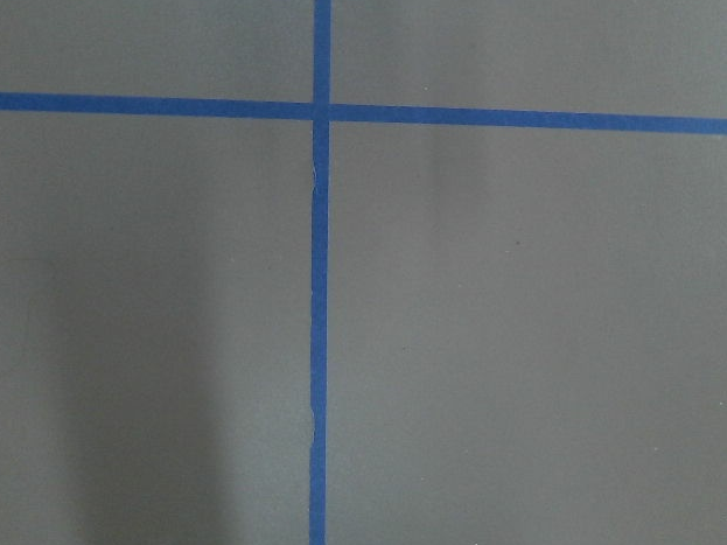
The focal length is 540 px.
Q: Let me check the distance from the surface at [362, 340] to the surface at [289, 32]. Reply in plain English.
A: Straight-line distance, the surface at [362, 340] to the surface at [289, 32]: 19.2 centimetres.
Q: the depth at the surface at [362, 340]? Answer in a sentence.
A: The image puts the surface at [362, 340] at a depth of 33.9 centimetres.
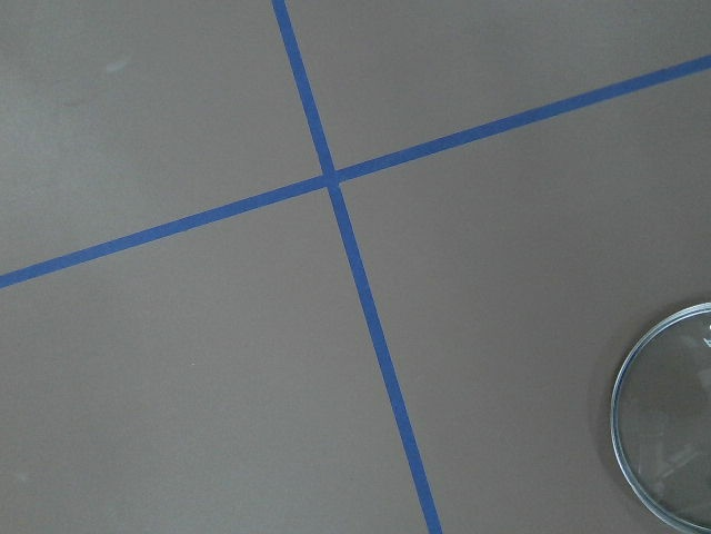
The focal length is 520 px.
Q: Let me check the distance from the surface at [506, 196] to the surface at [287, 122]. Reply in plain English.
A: Straight-line distance, the surface at [506, 196] to the surface at [287, 122]: 18.2 centimetres.
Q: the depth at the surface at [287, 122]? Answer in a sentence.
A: The image puts the surface at [287, 122] at a depth of 41.4 centimetres.
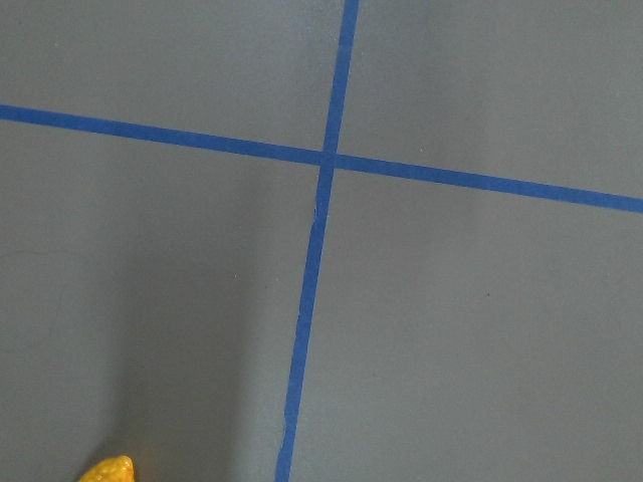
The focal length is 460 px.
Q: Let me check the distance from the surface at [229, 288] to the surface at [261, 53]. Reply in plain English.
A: Straight-line distance, the surface at [229, 288] to the surface at [261, 53]: 16.7 centimetres.
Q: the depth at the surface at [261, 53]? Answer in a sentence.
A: The image puts the surface at [261, 53] at a depth of 32.6 centimetres.
